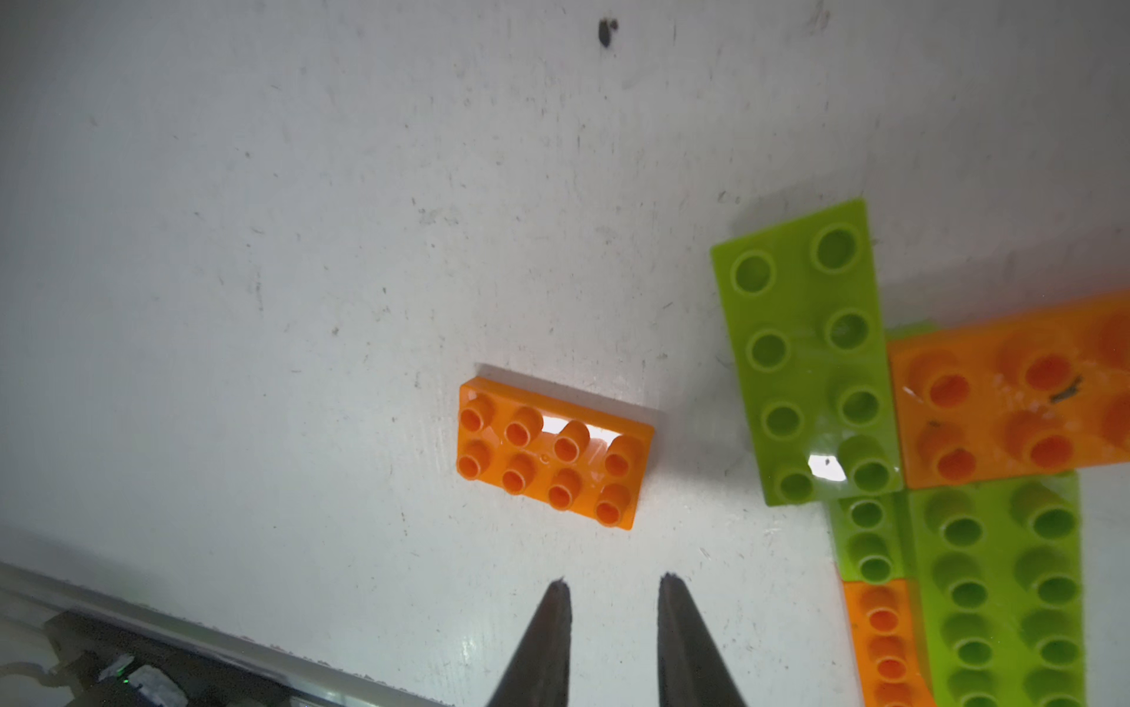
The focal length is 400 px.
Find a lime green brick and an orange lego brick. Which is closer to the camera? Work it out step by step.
Lime green brick: at (794, 273), depth ~ 8.7 cm
Orange lego brick: at (543, 448), depth ~ 12.2 cm
Comparison: 8.7 < 12.2
Answer: lime green brick
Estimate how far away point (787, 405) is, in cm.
9.1
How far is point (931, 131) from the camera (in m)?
0.09
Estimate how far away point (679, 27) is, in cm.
9.4
